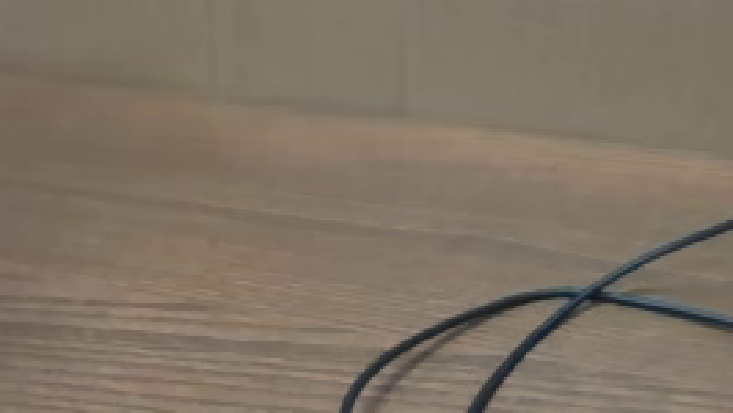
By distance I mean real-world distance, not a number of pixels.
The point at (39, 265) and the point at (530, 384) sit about 26 cm from each other.
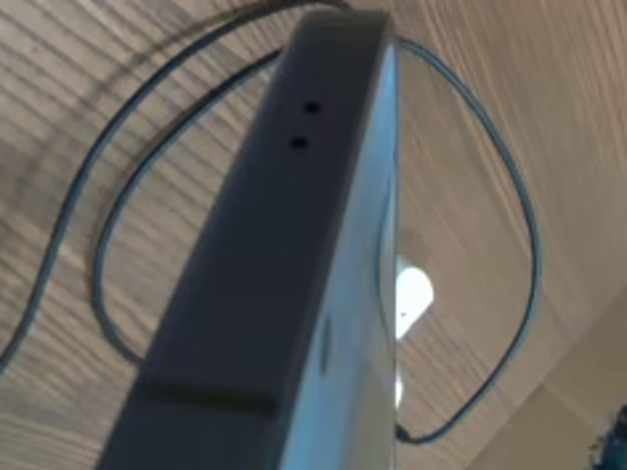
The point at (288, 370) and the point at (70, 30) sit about 28 cm from each other.
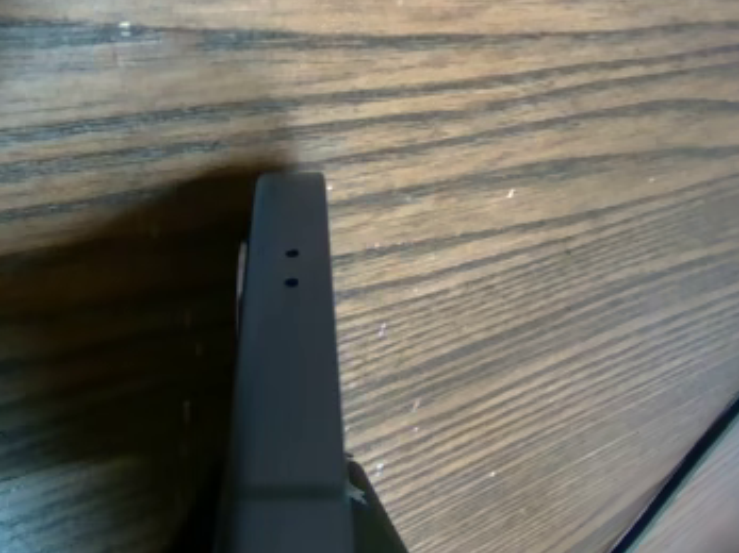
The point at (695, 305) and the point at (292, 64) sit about 14 cm from each other.
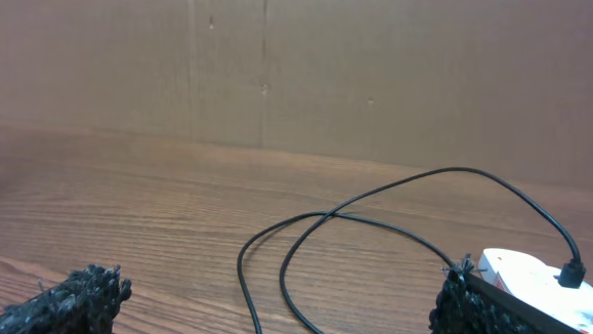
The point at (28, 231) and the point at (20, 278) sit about 9 cm from each other.
